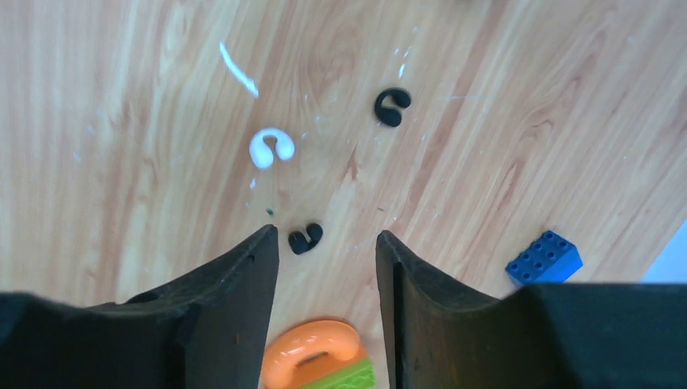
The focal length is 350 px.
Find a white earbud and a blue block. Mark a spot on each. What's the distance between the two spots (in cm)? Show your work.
White earbud: at (261, 153), depth ≈ 22.0 cm
Blue block: at (549, 261), depth ≈ 34.4 cm
Difference in the image plane ≈ 27.5 cm
Depth difference = 34.4 - 22.0 = 12.4 cm
Total distance = √(difference in the image plane² + depth difference²) = √(27.5² + 12.4²) = 30.2 cm
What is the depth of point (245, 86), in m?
0.204
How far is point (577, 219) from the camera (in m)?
0.376
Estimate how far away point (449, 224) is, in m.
0.311
